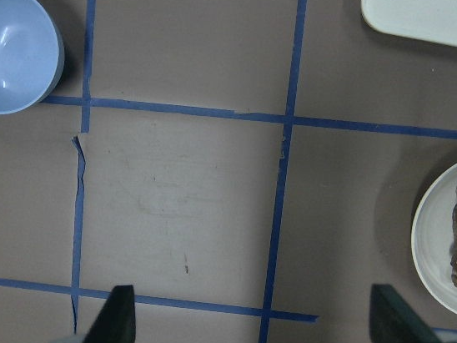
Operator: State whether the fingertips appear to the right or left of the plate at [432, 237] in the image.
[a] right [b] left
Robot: b
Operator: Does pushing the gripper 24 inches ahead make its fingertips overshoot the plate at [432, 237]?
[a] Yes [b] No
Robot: a
